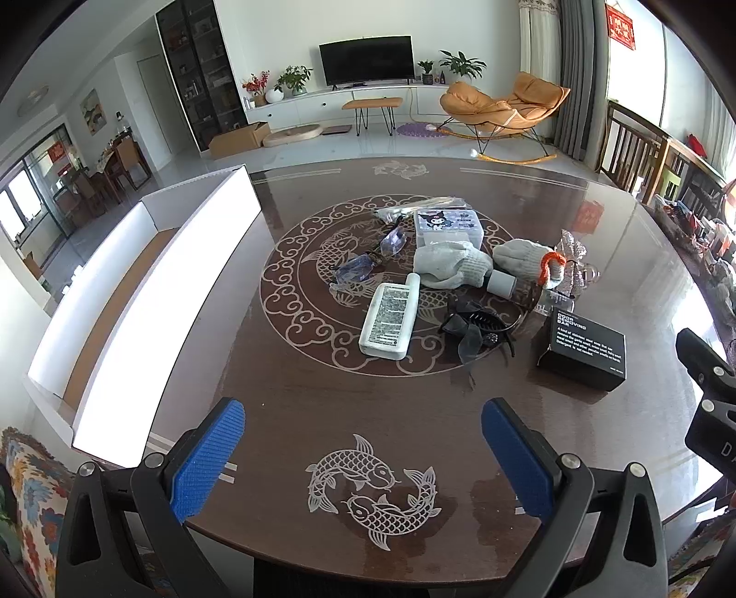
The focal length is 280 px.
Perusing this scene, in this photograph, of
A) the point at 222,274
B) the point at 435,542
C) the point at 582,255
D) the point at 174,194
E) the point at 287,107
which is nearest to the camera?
the point at 435,542

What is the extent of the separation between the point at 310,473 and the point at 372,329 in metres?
0.15

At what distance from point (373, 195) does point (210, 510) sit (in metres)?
0.53

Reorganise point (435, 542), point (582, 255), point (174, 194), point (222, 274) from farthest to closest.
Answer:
1. point (174, 194)
2. point (222, 274)
3. point (582, 255)
4. point (435, 542)

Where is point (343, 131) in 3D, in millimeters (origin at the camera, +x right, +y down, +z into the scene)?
(-168, -1814, 2323)

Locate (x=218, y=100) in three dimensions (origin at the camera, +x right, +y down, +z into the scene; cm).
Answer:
(-170.1, -259.4, 229.5)

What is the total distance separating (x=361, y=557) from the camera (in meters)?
0.17

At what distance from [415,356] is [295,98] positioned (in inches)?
124.95

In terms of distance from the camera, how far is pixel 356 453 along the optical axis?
0.23 m

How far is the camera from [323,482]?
0.22 metres

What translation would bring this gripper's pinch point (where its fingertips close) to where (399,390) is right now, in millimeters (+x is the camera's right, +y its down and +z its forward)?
(38, 35, 134)

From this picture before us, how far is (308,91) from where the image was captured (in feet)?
7.58

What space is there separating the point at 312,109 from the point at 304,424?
3.15 metres

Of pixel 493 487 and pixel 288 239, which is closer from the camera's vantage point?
pixel 493 487

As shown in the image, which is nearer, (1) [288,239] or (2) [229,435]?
(2) [229,435]

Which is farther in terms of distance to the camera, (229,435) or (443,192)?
(443,192)

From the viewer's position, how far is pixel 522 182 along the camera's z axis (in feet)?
1.57

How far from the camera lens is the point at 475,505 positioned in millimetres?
189

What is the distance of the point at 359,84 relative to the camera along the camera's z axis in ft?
7.24

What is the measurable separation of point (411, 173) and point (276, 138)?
8.557 ft

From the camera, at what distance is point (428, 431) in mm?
237

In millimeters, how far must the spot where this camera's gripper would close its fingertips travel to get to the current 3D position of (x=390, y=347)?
146

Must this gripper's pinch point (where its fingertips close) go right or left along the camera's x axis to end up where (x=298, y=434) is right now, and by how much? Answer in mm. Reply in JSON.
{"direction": "left", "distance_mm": 59}

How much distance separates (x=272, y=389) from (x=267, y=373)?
2.1 cm

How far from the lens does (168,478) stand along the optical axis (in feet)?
0.18

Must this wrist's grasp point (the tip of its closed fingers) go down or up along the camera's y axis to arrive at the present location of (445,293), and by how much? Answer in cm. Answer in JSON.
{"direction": "up", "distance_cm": 6.4}

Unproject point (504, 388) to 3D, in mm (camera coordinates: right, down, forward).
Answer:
(141, 70, 248)
